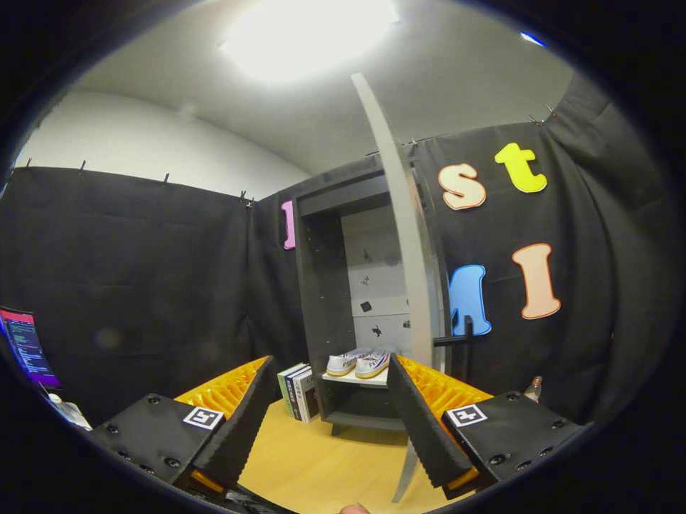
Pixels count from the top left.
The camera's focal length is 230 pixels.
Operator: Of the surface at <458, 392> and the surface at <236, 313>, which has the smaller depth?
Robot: surface at <458, 392>
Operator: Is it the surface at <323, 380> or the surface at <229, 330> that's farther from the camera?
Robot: surface at <229, 330>
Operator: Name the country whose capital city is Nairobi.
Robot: Nairobi is the capital of Kenya.
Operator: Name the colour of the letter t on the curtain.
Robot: Yellow
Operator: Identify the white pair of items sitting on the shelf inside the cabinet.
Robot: A pair of shoes
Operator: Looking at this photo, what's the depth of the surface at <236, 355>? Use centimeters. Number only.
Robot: 101.6
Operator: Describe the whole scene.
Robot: A gripper with two black and orange fingers faces an open grey cabinet holding a pair of shoes, with books standing beside it on a yellowish wooden surface. Black curtains hang behind, decorated with large colourful letters, and a bright light shines from the ceiling.
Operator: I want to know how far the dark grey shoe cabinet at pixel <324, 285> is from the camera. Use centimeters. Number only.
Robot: 70.2
